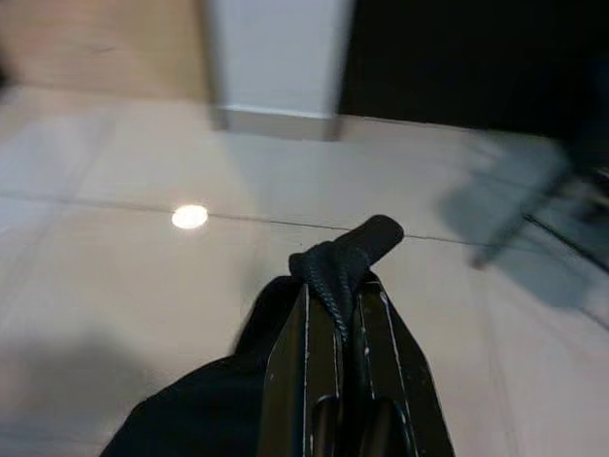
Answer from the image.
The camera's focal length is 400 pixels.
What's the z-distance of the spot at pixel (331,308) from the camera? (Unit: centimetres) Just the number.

7.9

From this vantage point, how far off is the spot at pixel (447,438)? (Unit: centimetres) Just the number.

6.3

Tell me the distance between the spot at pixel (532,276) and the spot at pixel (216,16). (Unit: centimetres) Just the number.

99.5

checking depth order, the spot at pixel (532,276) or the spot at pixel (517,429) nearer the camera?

spot at pixel (517,429)

